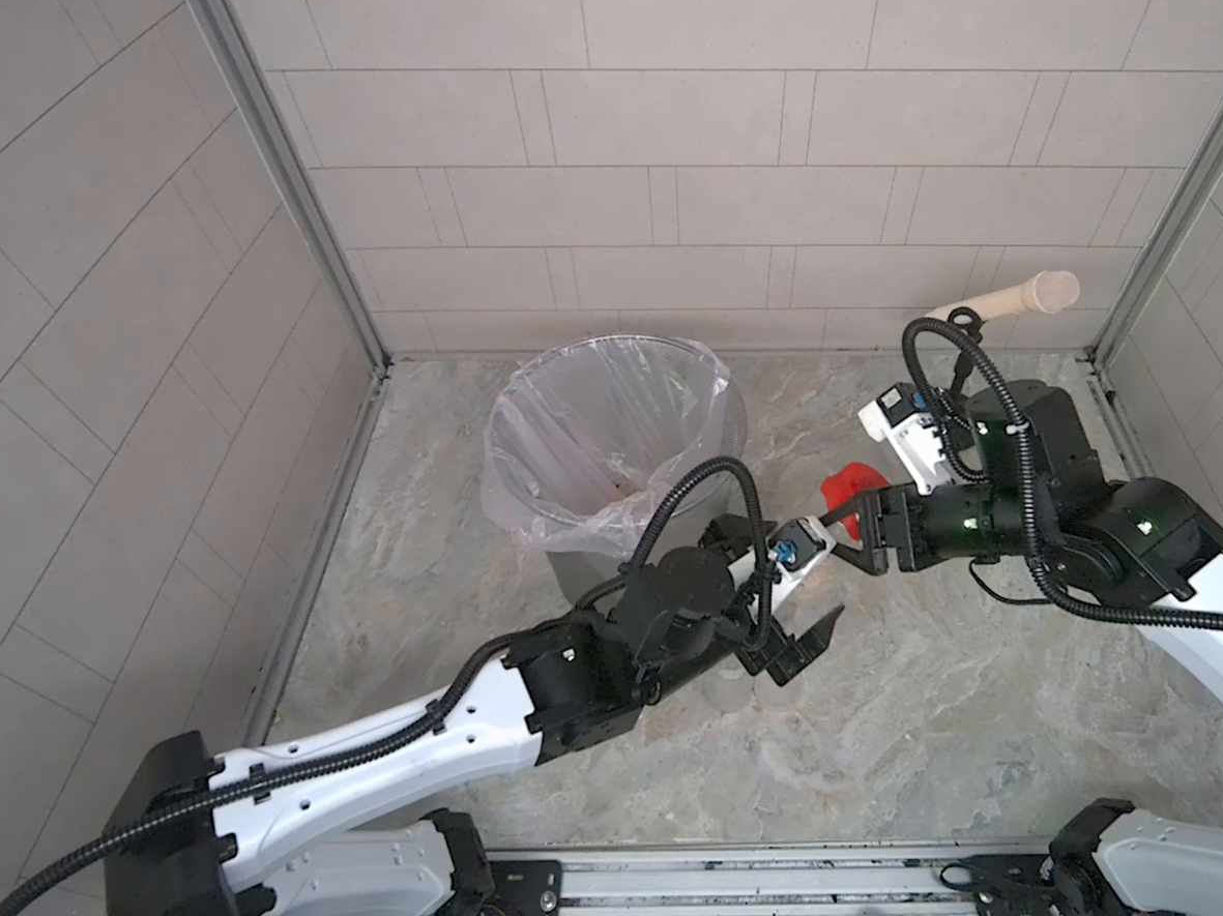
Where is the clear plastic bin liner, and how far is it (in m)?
(576, 433), 0.889 m
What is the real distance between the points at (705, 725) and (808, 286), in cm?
65.0
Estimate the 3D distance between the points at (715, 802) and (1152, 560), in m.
0.546
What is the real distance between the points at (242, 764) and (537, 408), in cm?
46.7
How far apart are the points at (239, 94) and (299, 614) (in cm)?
63.3
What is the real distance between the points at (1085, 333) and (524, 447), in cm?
93.6
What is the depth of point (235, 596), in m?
0.901
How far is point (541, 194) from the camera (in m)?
1.040
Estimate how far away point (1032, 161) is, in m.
1.014
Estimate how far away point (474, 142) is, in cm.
98.6
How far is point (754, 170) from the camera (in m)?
1.021
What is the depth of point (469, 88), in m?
0.930
